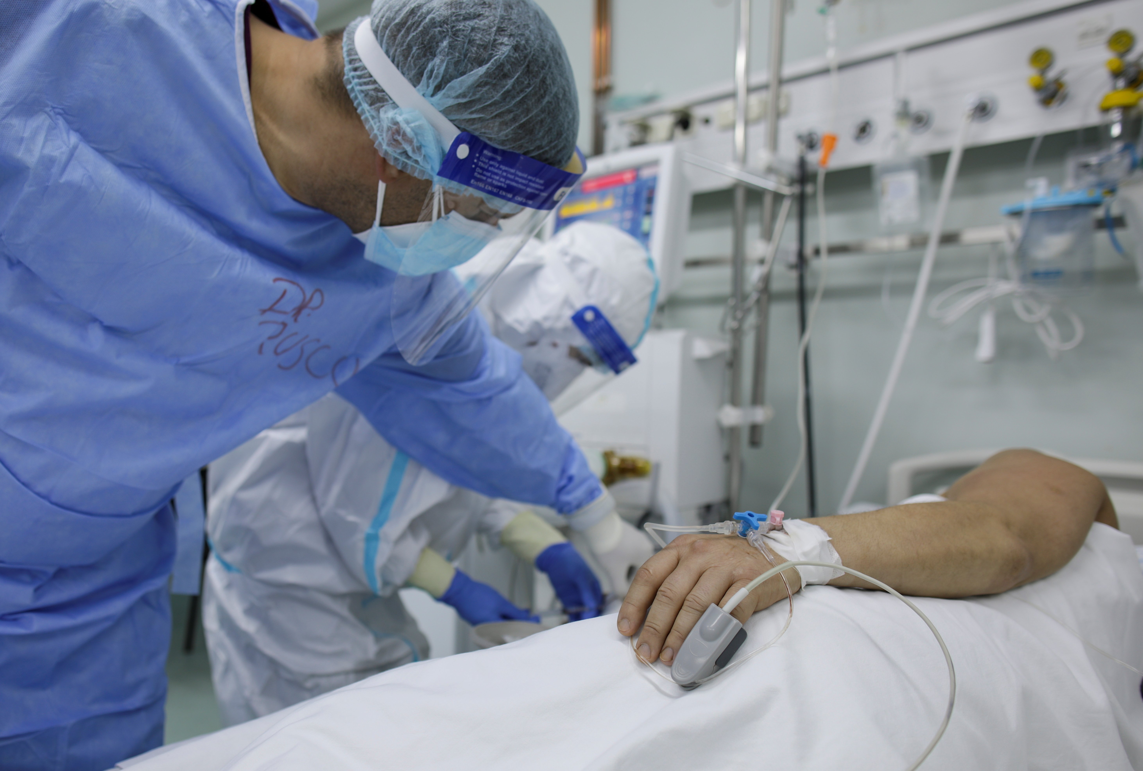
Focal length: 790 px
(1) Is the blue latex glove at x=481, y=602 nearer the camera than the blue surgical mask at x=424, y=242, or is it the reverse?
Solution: the blue surgical mask
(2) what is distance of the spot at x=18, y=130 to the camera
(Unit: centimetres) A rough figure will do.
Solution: 61 centimetres
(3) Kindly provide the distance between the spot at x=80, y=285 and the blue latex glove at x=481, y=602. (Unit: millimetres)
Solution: 700 millimetres
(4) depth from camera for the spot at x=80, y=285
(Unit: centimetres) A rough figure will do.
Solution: 66 centimetres
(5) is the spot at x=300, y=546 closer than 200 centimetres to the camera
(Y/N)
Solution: Y
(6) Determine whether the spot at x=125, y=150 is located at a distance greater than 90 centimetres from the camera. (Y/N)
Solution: N
